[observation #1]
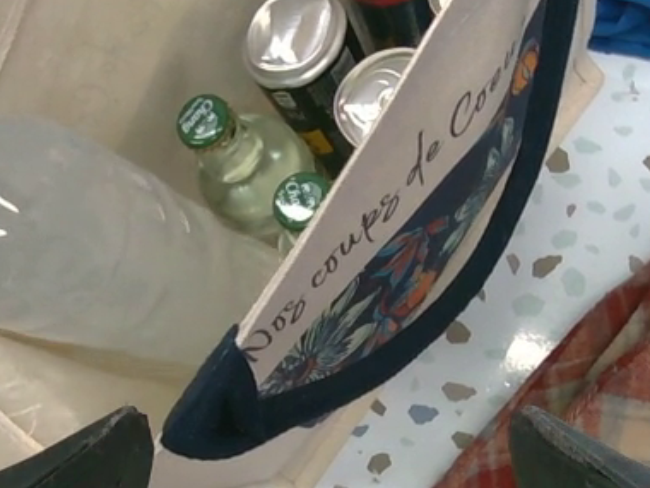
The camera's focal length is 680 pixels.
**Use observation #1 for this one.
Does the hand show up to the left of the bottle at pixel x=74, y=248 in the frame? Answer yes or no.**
No.

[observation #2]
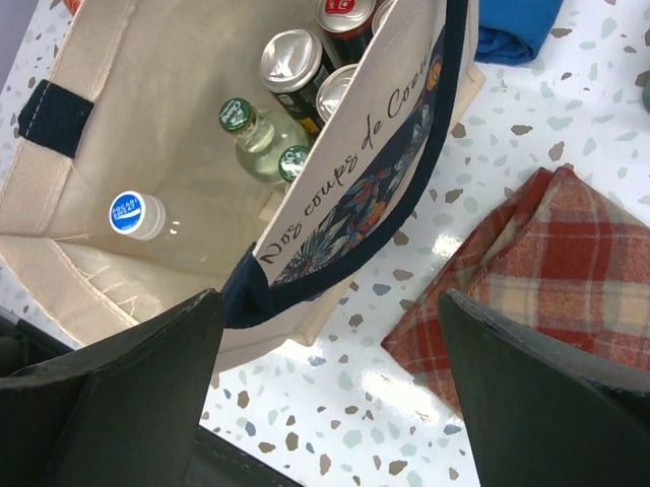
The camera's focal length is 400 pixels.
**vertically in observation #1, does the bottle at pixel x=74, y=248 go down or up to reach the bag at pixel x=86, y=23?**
Up.

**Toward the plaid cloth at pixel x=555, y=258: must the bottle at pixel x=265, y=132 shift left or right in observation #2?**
Right.

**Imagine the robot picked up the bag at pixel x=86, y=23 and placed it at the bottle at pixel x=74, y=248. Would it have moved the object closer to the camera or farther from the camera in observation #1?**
Closer.

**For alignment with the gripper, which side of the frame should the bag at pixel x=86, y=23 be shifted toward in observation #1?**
Right.

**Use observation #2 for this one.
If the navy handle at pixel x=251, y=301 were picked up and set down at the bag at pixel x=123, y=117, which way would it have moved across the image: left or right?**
Left.

